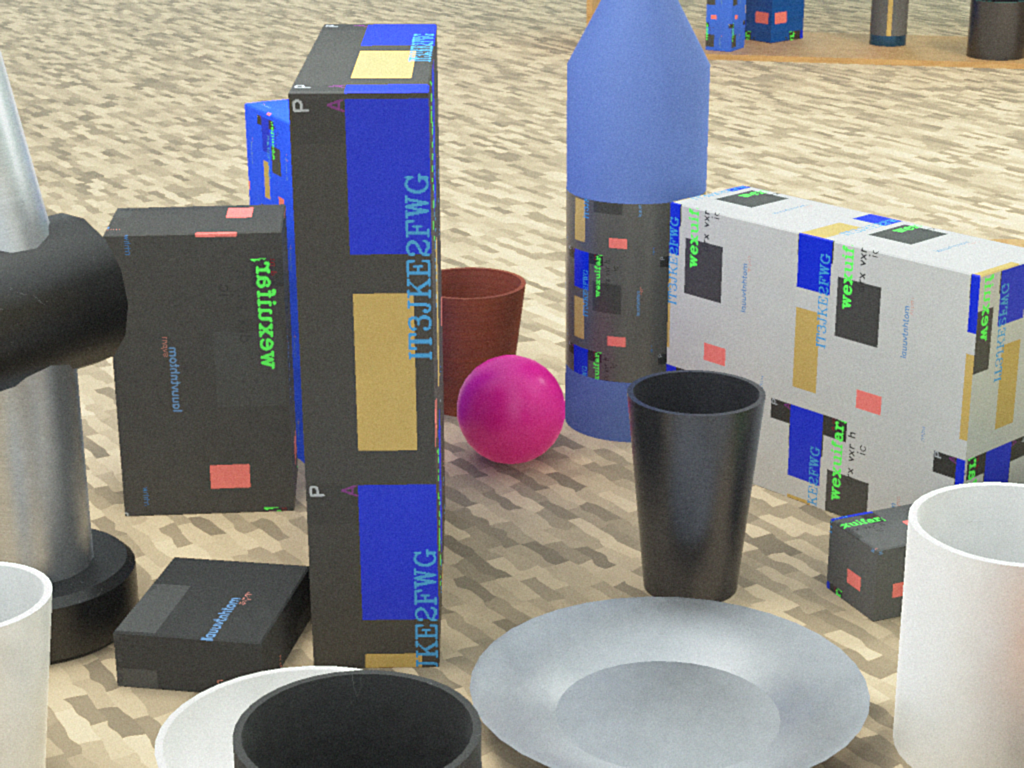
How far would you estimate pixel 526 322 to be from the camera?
55.58 inches

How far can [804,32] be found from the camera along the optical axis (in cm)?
273.4

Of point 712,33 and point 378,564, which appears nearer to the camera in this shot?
point 378,564

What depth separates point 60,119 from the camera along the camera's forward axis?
2.173m

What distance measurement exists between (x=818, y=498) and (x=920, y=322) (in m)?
0.135

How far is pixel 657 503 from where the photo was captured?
0.933 metres

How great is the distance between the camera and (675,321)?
1.121m

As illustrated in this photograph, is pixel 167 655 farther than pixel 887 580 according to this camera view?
No

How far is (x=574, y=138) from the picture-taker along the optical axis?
3.711ft

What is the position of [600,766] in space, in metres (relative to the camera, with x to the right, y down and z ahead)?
(0.038, 0.162, 0.783)

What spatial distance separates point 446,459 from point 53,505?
12.35 inches

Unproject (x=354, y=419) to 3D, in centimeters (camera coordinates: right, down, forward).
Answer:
(-7.2, 1.6, 84.5)

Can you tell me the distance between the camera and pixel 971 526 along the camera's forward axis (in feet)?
2.714

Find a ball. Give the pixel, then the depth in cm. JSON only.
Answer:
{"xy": [511, 409], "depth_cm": 109.8}

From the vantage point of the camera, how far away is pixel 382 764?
0.693m

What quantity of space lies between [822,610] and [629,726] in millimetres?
163

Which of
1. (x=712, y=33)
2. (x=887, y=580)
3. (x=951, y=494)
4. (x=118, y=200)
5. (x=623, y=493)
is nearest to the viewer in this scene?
(x=951, y=494)

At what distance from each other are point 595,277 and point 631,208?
51 mm

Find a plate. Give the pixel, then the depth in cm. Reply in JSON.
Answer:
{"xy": [669, 687], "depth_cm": 86.1}
